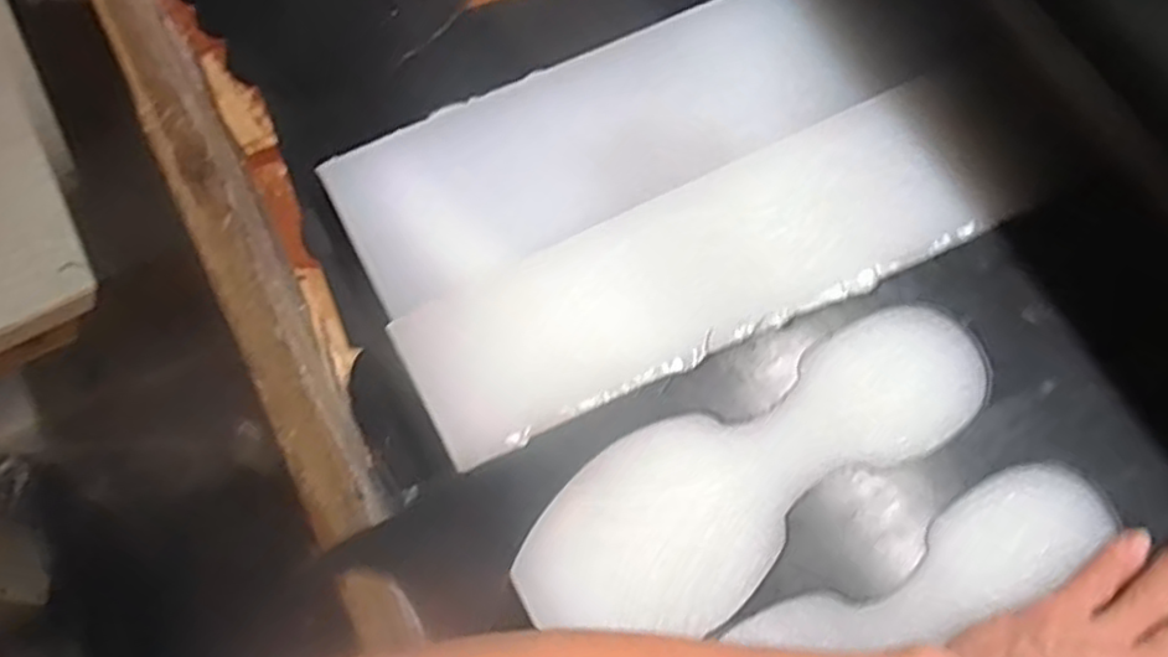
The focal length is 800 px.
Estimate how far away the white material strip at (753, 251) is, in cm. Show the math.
Opposite edges: (419, 397), (1008, 133)
Real size ≈ 35.7 cm
Size in pixels = √((1008 − 419)² + (397 − 133)²) = 645 px
Distance from the camera = focal length × real size / size in pixels = 800 × 35.7 / 645 = 44.3 cm
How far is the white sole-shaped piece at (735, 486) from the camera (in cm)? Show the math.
Opposite edges: (536, 628), (931, 308)
Real size ≈ 25.8 cm
Size in pixels = √((931 − 536)² + (628 − 308)²) = 508 px
Distance from the camera = focal length × real size / size in pixels = 800 × 25.8 / 508 = 40.6 cm
